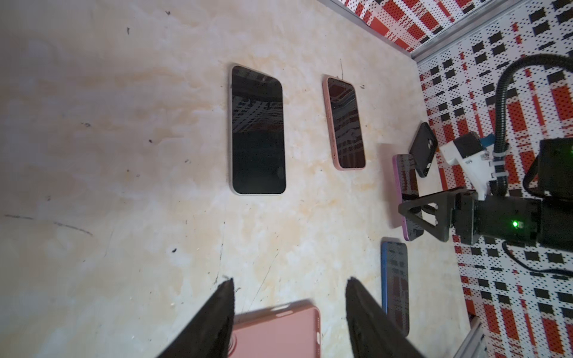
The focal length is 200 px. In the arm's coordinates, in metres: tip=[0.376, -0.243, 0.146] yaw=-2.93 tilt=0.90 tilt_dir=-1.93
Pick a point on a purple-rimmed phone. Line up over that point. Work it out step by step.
Purple-rimmed phone: at (403, 160)
Going straight down, the gripper lands at: (212, 262)
Offset right in the picture: about 0.321 m
Offset up in the picture: about 0.148 m
Picture right, in the arm's axes = (cos(yaw), sin(yaw)) = (cos(-2.93), sin(-2.93)) = (-0.978, -0.210)
Picture up, in the arm's axes = (-sin(yaw), cos(yaw)) = (0.210, -0.978)
Move = offset right * picture right + offset up * picture up = 0.321 * (-0.978, -0.210) + 0.148 * (0.210, -0.978) = (-0.283, -0.212) m
Goal = tip + move = (0.376, -0.243) + (-0.283, -0.212) = (0.093, -0.455) m
Distance to move = sqrt((-0.283)^2 + (-0.212)^2) = 0.354 m
Lined up to begin with (within 0.02 m)? 0.354 >= 0.02, so no
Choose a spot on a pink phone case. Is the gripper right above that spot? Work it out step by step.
Pink phone case: at (325, 81)
Going straight down, the gripper lands at: (212, 262)
Offset right in the picture: about 0.155 m
Offset up in the picture: about 0.255 m
Picture right, in the arm's axes = (cos(yaw), sin(yaw)) = (cos(-2.93), sin(-2.93)) = (-0.978, -0.210)
Picture up, in the arm's axes = (-sin(yaw), cos(yaw)) = (0.210, -0.978)
Move = offset right * picture right + offset up * picture up = 0.155 * (-0.978, -0.210) + 0.255 * (0.210, -0.978) = (-0.098, -0.282) m
Goal = tip + move = (0.376, -0.243) + (-0.098, -0.282) = (0.278, -0.525) m
Distance to move = sqrt((-0.098)^2 + (-0.282)^2) = 0.299 m
Lined up (within 0.02 m)? 0.299 >= 0.02, so no
